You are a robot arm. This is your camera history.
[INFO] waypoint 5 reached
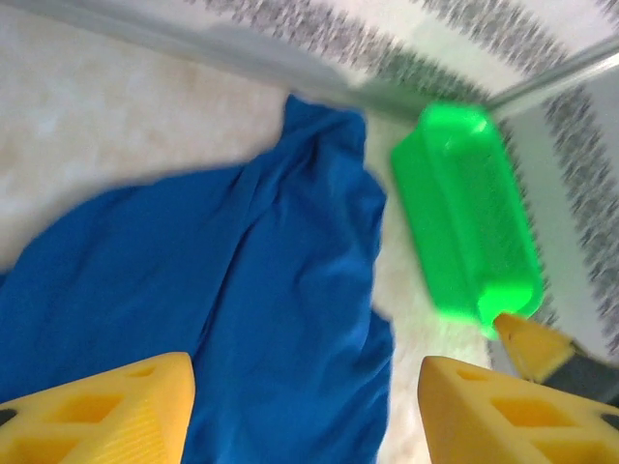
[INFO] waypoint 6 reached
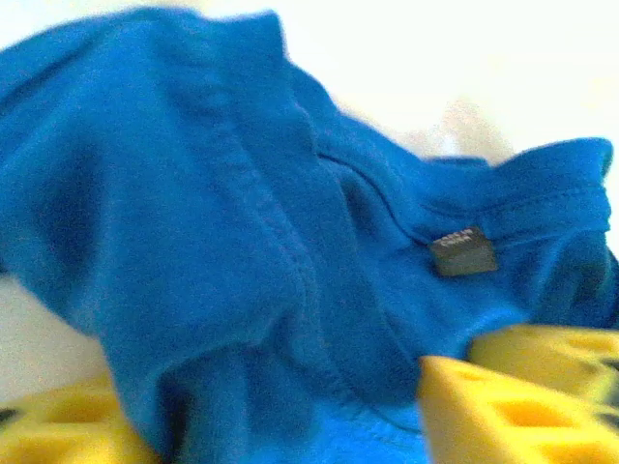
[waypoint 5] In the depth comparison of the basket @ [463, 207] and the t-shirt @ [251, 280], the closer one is the t-shirt.
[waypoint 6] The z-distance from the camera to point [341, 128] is ten centimetres.
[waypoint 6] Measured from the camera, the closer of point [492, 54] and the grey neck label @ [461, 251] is the grey neck label @ [461, 251].
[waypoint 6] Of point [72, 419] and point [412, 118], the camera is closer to point [72, 419].
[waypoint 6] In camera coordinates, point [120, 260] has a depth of six centimetres.
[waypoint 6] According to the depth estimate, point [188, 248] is seven centimetres from the camera.
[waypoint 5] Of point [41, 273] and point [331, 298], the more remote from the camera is point [331, 298].
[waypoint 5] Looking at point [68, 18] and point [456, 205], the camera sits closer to point [68, 18].
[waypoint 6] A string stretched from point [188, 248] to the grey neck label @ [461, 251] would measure eight centimetres.
